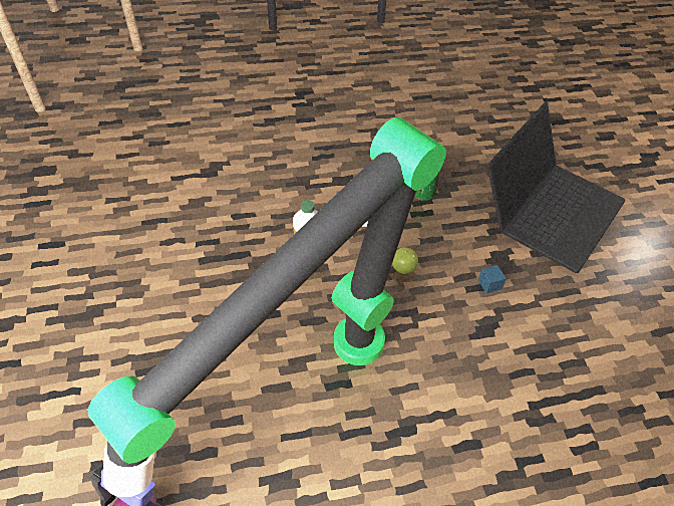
* **viewer distance to the cube at (491, 279):** 1.43 m
* **viewer distance to the laptop at (548, 198):** 1.65 m
* **viewer distance to pixel (623, 314):** 1.43 m
* **viewer distance to pixel (549, 204):** 1.63 m
